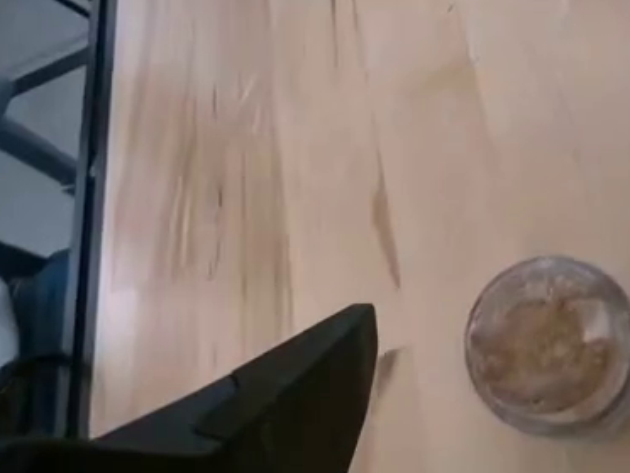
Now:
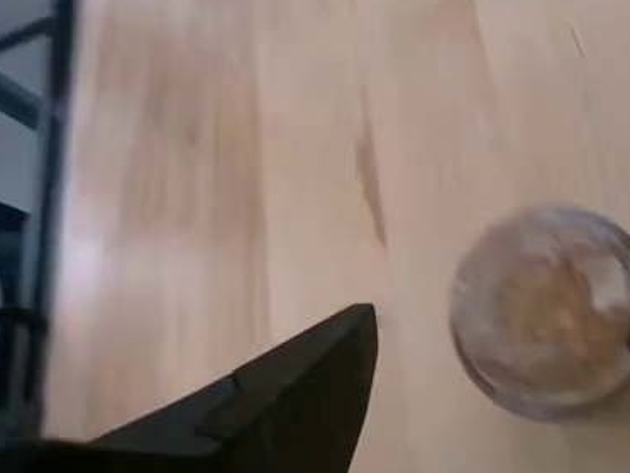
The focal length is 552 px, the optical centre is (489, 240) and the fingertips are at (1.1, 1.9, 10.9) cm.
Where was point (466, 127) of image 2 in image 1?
[470, 181]
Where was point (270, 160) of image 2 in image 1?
[293, 213]
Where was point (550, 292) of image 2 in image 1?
[548, 328]
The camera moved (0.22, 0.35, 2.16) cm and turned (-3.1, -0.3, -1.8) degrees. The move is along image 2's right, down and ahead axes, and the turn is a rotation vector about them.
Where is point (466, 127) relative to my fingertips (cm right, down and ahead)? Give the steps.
Match in image 1: (470, 181)
Lens distortion: small
With the camera's turn undone = (470, 181) rotated by (3.1, 0.3, 1.8) degrees = (475, 150)
Parallax in y = 150 - 127 = 23 px
Pixels from centre = 150 - 240 = -90 px
Depth = (focal length · move down - pixels from centre · move ahead) / parallax = (552 · 0.35 - (-90) · 2.16) / 23 = (193.2 - (-194.4)) / 23 = 387.6 / 23 = 16.9 cm
Right of the camera = (x - centre x) · depth / focal length = (466 - 489) · 16.9 / 552 = -0.7 cm
Down from the camera = (y - centre y) · depth / focal length = (127 - 240) · 16.9 / 552 = -3.5 cm
From the fingertips = (right, down, depth) - fingertips = (-0.7, -3.5, 16.9) - (1.1, 1.9, 10.9) = (-1.8, -5.4, 6.0) cm
Between the fingers? no
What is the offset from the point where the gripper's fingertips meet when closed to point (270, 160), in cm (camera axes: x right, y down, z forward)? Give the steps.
Match in image 1: (293, 213)
Lens distortion: small
With the camera's turn undone = (293, 213) rotated by (3.1, 0.3, 1.8) degrees = (297, 177)
Parallax in x = 297 - 270 = 27 px
Pixels from centre = 297 - 489 = -192 px
Depth = (focal length · move right - pixels from centre · move ahead) / parallax = (552 · 0.22 - (-192) · 2.16) / 27 = (121.44 - (-414.72)) / 27 = 536.16 / 27 = 19.9 cm
Right of the camera = (x - centre x) · depth / focal length = (270 - 489) · 19.9 / 552 = -7.9 cm
Down from the camera = (y - centre y) · depth / focal length = (160 - 240) · 19.9 / 552 = -2.9 cm
From the fingertips = (right, down, depth) - fingertips = (-7.9, -2.9, 19.9) - (1.1, 1.9, 10.9) = (-9.0, -4.8, 9.0) cm
Between the fingers? no
